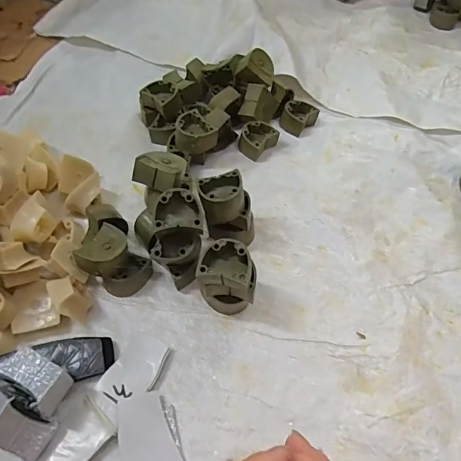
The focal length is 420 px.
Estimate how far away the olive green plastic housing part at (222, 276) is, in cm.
38.4
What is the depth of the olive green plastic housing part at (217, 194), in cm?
41.5
